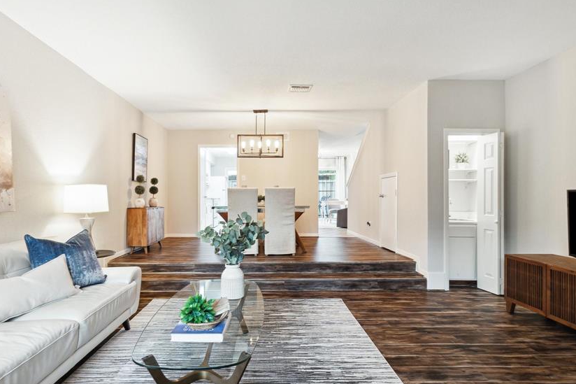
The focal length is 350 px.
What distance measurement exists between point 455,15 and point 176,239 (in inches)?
250

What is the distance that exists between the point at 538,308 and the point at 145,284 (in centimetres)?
430

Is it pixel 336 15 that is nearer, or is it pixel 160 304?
pixel 336 15

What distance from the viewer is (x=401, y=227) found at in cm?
559

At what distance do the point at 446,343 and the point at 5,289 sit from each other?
3.25m

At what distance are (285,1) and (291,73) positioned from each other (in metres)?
1.59

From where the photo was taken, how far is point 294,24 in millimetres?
3099

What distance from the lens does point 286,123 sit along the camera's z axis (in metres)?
7.29

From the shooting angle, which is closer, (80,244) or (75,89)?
(80,244)

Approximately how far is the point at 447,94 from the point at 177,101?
3.93 meters

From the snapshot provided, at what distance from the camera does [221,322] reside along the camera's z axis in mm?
1948

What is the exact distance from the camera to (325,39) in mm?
3397

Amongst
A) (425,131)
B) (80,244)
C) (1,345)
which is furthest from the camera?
(425,131)

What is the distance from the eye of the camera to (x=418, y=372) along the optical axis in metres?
2.44

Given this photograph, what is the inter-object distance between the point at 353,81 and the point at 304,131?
3.41 metres

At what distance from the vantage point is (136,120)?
234 inches

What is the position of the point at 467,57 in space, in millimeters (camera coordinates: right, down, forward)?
(1917, -1449, 3948)

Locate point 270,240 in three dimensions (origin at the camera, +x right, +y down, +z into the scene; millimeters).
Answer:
(-279, 764, 5400)

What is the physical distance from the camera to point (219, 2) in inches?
106

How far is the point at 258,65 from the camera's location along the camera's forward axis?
4.01 m

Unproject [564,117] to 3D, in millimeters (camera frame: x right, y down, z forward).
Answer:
(2840, -760, 3836)

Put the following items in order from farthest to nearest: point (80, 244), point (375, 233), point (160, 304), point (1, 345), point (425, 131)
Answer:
1. point (375, 233)
2. point (425, 131)
3. point (160, 304)
4. point (80, 244)
5. point (1, 345)
